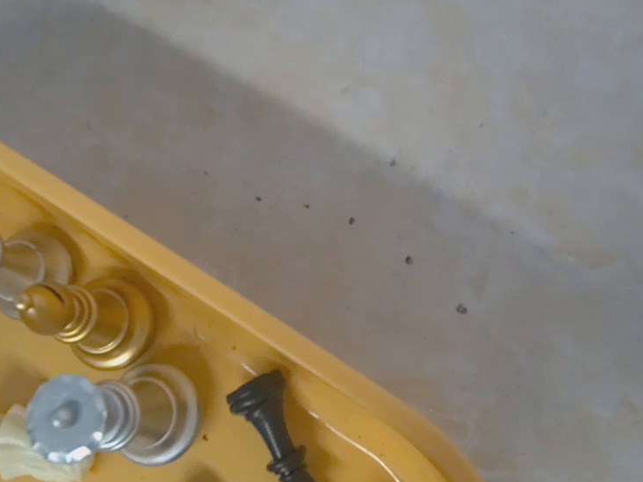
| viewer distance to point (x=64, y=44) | 9 inches |
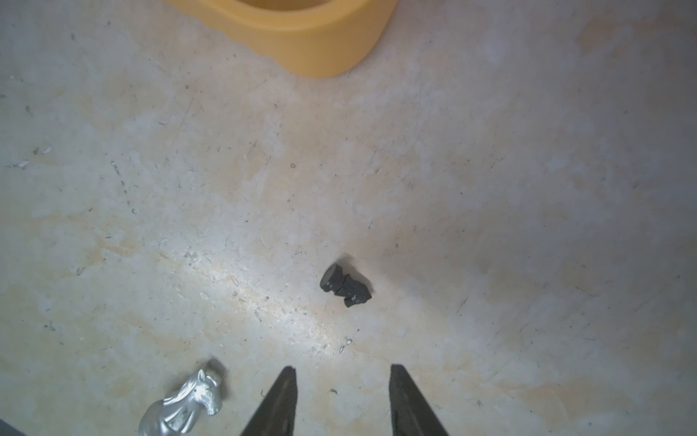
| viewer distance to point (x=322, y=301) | 6 inches |
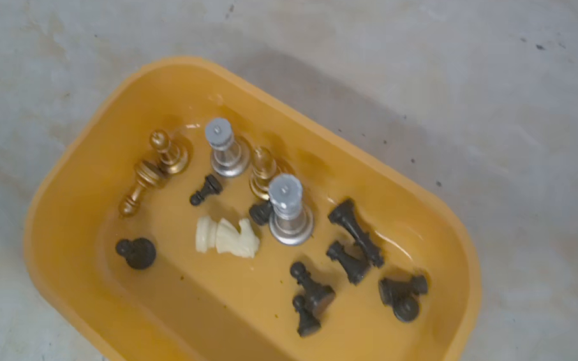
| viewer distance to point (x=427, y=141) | 12 inches |
